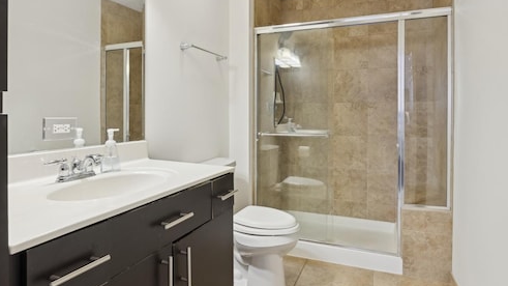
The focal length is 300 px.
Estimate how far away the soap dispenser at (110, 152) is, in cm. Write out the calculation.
Edge pixels: (110, 128), (110, 171)
Actual size ≈ 20.0 cm
Apparent size = 171 − 128 = 43 px
Distance from the camera = focal length × actual size ÷ apparent size = 300 × 20.0 ÷ 43 = 139.5 cm
